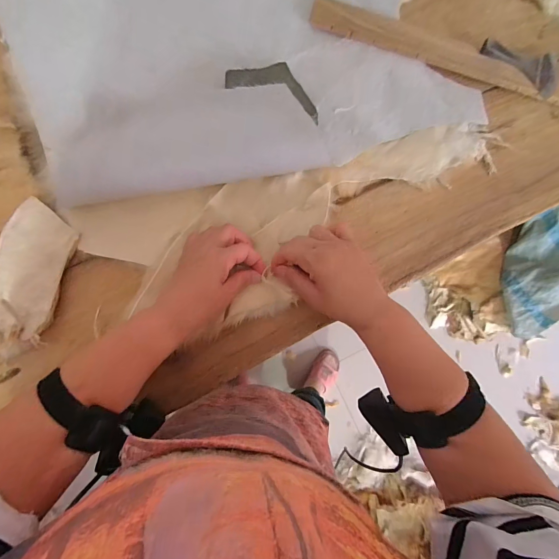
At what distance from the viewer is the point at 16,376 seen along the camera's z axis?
14.08 inches

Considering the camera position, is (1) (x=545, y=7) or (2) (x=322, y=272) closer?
(2) (x=322, y=272)

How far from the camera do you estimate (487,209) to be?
0.434m

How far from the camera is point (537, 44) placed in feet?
1.565

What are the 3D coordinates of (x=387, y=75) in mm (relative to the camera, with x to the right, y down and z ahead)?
(156, -293, 432)

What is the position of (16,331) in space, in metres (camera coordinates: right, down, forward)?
(-0.284, 0.056, 0.332)

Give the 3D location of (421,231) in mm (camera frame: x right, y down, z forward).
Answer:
(199, -67, 423)

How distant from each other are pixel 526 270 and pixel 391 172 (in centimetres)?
101.4

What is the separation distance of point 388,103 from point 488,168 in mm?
173

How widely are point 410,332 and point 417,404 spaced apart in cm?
7.0

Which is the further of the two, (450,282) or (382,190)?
(450,282)

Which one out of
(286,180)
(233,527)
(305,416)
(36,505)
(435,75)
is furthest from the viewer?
(305,416)

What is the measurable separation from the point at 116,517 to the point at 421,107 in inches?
21.83

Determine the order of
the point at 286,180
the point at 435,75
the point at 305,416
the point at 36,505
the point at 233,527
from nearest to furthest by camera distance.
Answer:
the point at 233,527 < the point at 36,505 < the point at 286,180 < the point at 435,75 < the point at 305,416

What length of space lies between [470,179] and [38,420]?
0.571 m

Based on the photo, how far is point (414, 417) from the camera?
304 millimetres

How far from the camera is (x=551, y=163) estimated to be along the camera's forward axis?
1.491 ft

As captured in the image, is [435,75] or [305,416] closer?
[435,75]

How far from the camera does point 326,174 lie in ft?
1.343

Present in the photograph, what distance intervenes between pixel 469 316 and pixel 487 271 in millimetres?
192

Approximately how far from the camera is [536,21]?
0.481 metres

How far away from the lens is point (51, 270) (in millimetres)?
355

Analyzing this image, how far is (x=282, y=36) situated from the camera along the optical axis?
0.422 metres
